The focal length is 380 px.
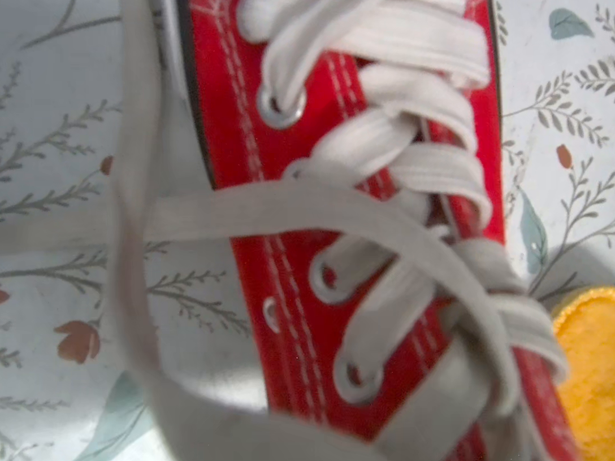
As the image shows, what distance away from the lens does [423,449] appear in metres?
0.06

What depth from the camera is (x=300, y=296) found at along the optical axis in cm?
7.3

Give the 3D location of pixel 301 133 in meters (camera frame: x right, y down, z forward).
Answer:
(-0.001, -0.018, 0.073)

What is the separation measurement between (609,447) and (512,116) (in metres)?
0.13

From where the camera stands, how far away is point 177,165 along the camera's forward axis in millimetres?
113

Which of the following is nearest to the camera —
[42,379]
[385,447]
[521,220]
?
[385,447]

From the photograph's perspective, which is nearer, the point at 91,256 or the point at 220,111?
the point at 220,111

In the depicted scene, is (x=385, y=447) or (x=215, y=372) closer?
(x=385, y=447)

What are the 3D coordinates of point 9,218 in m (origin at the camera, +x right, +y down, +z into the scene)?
(-0.078, -0.003, 0.104)

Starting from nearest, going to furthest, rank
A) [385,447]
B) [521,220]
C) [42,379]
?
[385,447] → [42,379] → [521,220]

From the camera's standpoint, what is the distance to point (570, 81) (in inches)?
5.75

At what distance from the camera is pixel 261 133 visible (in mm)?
76

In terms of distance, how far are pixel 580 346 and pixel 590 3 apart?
0.13 metres

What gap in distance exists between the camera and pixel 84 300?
0.11 m

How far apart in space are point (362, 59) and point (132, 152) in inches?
2.76

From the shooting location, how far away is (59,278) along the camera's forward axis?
4.24 inches

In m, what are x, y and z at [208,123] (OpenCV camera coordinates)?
(-0.021, -0.021, 0.081)

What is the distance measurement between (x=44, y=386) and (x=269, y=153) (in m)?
0.09

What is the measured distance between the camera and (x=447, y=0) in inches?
3.02

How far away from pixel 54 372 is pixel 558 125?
189 mm

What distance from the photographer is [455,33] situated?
0.250 ft

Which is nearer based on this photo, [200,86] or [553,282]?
[200,86]
